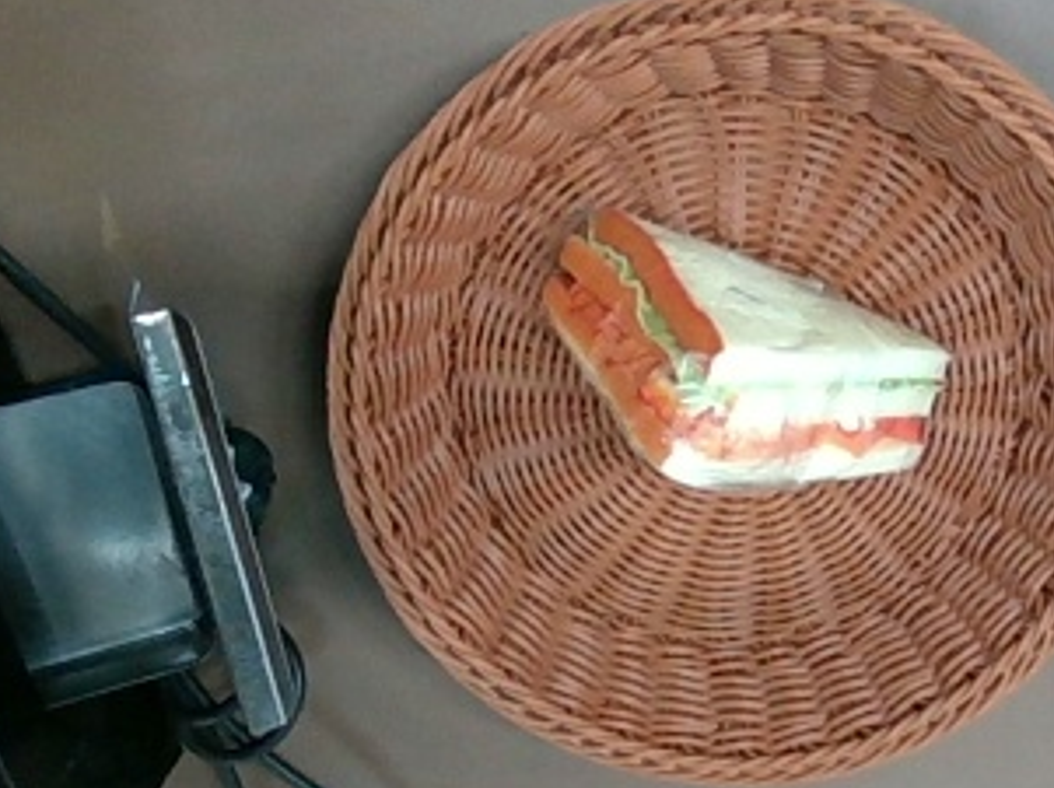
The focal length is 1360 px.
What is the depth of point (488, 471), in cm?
52.8
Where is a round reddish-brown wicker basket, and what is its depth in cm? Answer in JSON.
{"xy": [439, 541], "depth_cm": 51.1}
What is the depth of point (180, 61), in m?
0.490
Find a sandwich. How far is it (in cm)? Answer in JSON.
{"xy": [754, 365], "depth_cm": 39.7}
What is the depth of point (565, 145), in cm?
48.6
